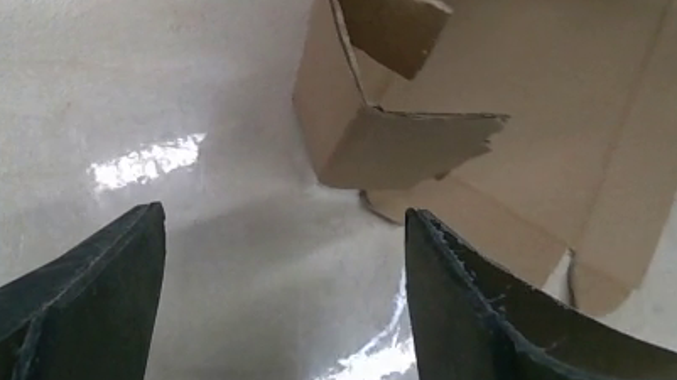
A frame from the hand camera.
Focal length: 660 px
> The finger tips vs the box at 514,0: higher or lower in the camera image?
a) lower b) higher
a)
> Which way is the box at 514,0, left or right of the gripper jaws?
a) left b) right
b)
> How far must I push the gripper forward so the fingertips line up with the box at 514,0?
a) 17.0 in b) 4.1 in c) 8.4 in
b)
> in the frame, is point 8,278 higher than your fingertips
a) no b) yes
a)
